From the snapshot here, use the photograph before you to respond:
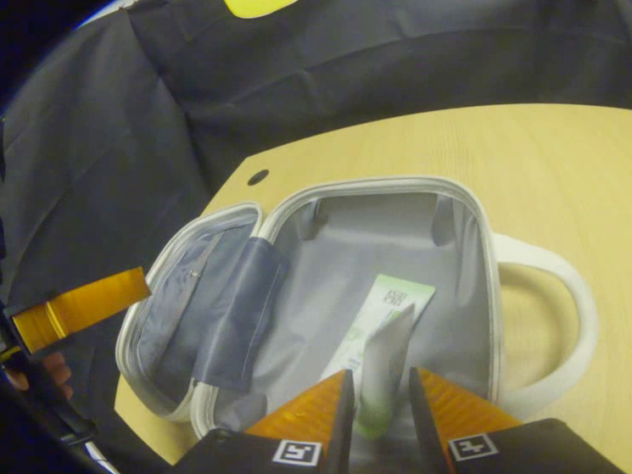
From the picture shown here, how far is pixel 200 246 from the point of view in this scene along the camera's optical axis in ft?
1.26

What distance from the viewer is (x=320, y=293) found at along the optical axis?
0.843ft

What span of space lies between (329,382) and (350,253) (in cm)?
17.3

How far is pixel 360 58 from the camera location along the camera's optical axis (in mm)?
557

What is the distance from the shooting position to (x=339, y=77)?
620 mm

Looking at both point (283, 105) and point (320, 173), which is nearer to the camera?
point (320, 173)

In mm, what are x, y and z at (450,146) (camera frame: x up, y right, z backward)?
(168, 204, -368)

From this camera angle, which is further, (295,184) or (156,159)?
(156,159)

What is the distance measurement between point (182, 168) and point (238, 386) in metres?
1.01

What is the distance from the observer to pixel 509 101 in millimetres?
473

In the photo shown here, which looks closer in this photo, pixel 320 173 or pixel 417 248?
pixel 417 248

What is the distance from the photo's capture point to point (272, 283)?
0.26 meters

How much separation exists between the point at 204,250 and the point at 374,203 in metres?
0.25

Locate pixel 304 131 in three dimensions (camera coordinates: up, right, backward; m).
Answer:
(0.375, -0.052, -0.796)

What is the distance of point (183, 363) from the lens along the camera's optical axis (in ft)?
0.87

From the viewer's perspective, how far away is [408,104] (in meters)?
0.61

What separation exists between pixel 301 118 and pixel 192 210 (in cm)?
59.5
